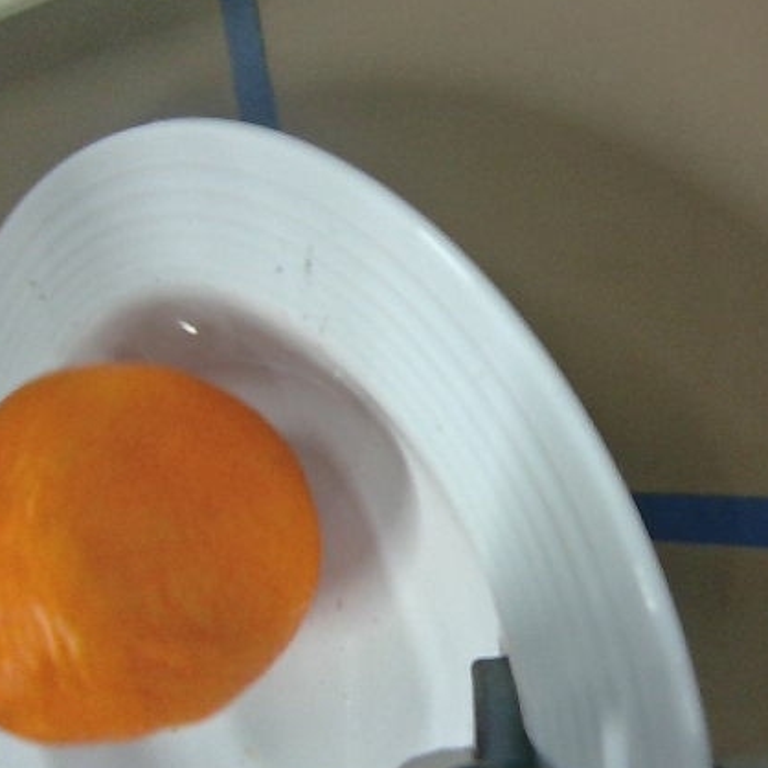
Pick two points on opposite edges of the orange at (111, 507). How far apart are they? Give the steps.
Real size ≈ 6.8 cm
Opposite edges: (111, 364), (111, 739)
Apparent size = 739 − 364 = 375 px
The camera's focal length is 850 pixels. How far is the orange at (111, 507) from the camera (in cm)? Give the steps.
Distance = focal length × real size ÷ apparent size = 850 × 6.8 ÷ 375 = 15.4 cm
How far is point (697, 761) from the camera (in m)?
0.107
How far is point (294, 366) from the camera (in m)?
0.163
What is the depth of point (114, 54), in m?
0.194
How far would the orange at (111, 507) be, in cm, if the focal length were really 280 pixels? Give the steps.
Distance = focal length × real size ÷ apparent size = 280 × 6.8 ÷ 375 = 5.1 cm
